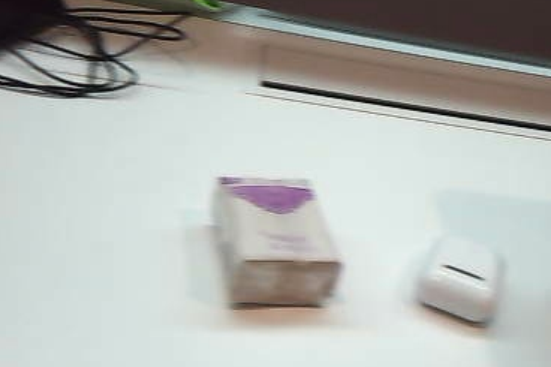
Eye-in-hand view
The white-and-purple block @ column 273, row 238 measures 2.3 inches across.
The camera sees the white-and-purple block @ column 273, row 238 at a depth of 12.6 inches.
